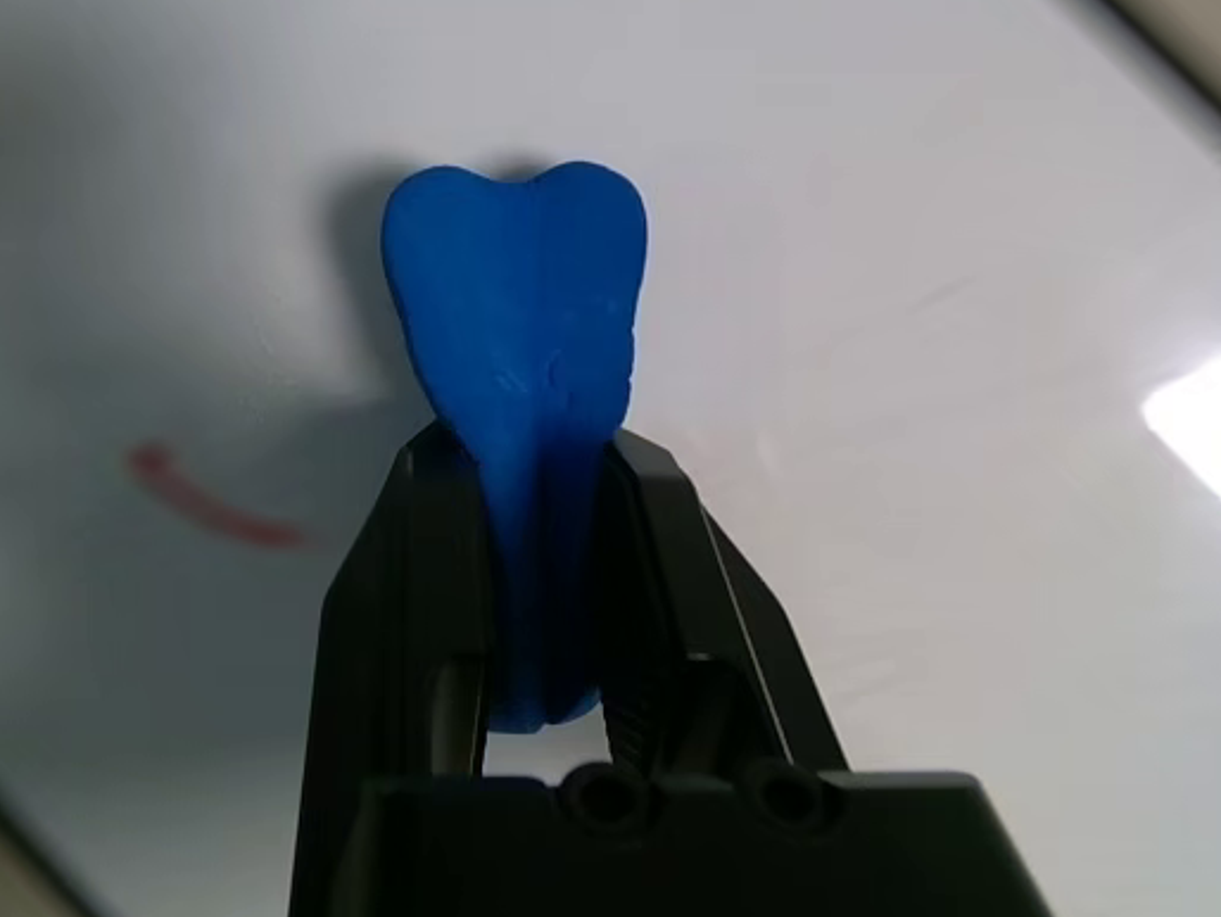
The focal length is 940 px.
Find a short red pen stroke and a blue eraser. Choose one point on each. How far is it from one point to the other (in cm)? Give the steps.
Short red pen stroke: at (150, 462), depth: about 15.6 cm
Blue eraser: at (514, 274), depth: about 11.9 cm
Difference in the image plane: about 6.7 cm
Depth difference = 15.6 - 11.9 = 3.7 cm
Straight-line distance = sqrt(difference in the image plane^2 + depth difference^2) = sqrt(6.7^2 + 3.7^2) = 7.7 cm
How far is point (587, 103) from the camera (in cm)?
14.3
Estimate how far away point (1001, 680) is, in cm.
14.9
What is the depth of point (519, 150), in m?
0.145
